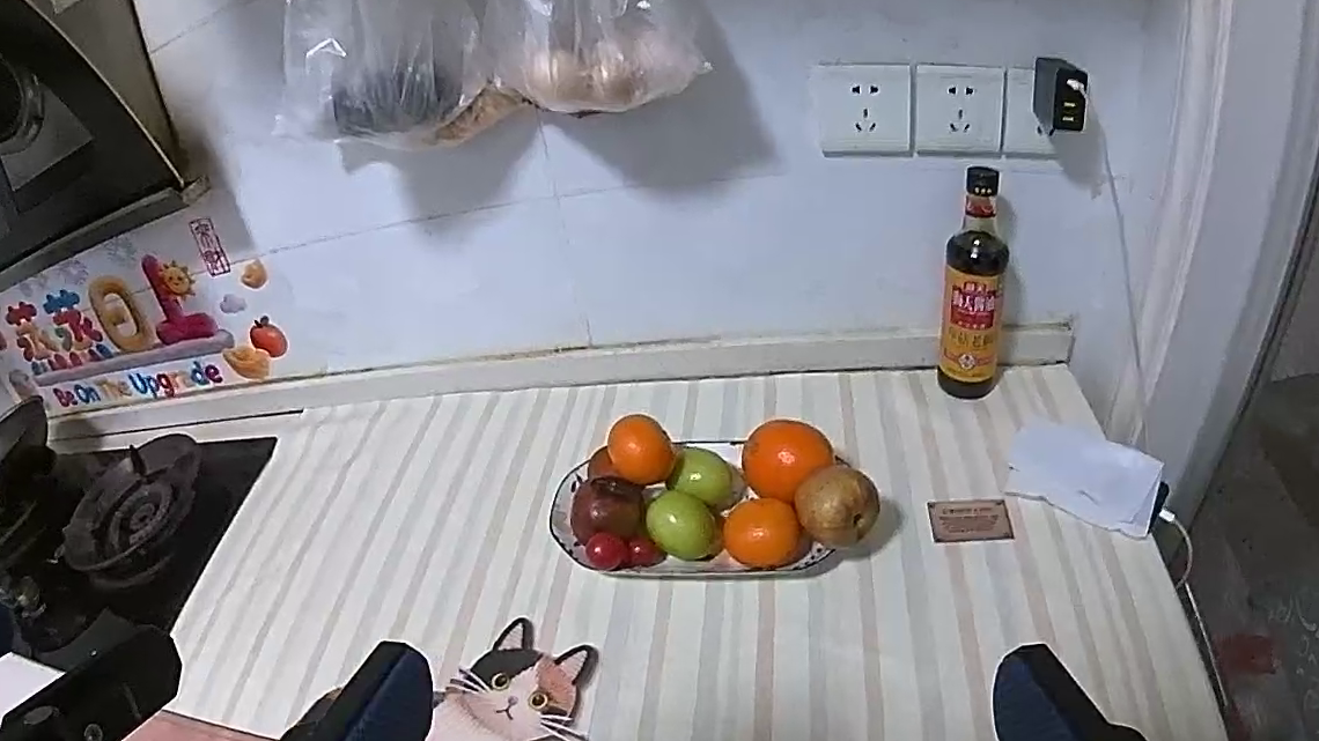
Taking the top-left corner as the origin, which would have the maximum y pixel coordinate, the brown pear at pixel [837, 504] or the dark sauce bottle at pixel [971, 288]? the brown pear
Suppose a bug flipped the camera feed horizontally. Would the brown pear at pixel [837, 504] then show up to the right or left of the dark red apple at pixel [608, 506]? left
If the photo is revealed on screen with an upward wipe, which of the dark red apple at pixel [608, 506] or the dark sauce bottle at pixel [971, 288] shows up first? the dark red apple
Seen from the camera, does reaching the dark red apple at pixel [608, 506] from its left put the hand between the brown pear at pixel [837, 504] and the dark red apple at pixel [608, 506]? no
